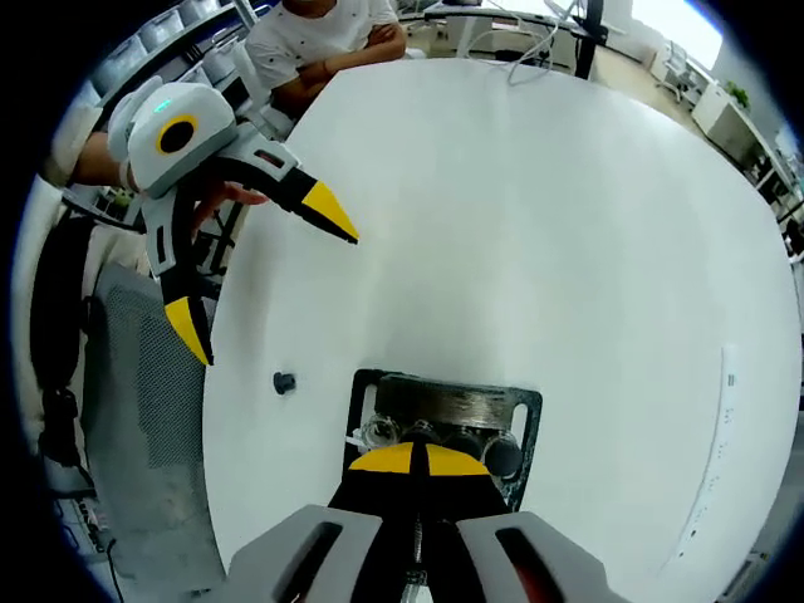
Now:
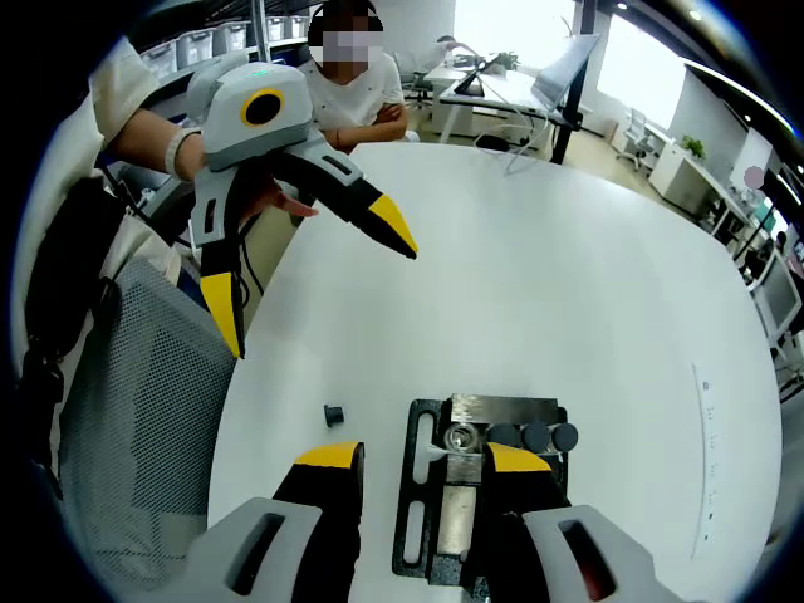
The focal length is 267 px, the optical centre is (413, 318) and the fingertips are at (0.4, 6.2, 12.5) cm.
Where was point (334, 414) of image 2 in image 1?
[283, 383]
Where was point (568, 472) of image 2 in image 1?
[530, 469]
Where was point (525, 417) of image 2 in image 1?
[468, 415]
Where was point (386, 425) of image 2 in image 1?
[335, 393]
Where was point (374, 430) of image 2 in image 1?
[327, 396]
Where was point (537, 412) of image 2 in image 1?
[483, 410]
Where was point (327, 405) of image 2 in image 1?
[280, 372]
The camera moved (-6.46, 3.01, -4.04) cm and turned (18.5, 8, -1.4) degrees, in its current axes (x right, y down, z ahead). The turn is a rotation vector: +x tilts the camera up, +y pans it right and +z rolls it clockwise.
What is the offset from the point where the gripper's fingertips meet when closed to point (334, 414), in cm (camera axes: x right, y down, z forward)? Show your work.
Match in image 1: (283, 383)
Lens distortion: large, but it mostly cancels out here
Corrected for the turn = (283, 383) rotated by (-18.5, -8, 1.4) degrees = (204, 493)
Parallax in x = 204 - 334 = -130 px
Pixels from centre = 204 - 413 = -209 px
Depth = (focal length * move right - pixels from centre * move ahead) / parallax = (267 * (-6.46) - (-209) * (-4.04)) / (-130) = (-1724.82 - 844.36) / (-130) = -2569.18 / (-130) = 19.8 cm
Right of the camera: about -6.4 cm
Down from the camera: about 7.7 cm
From the fingertips = (right, down, depth) - fingertips = (-6.4, 7.7, 19.8) - (0.4, 6.2, 12.5) = (-6.8, 1.5, 7.3) cm
If I closed now, would that point be between the fingertips? no
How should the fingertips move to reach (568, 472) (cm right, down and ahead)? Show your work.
Match in image 1: (530, 469)
Lens distortion: too large to triangulate
Depth by eye: about 16.9 cm
Right of the camera: about 13.0 cm
Down from the camera: about 13.0 cm
From the fingertips = (right, down, depth) - fingertips = (13.0, 13.0, 16.9) - (0.4, 6.2, 12.5) = (12.6, 6.8, 4.4) cm
If I closed now, would that point be between the fingertips? no
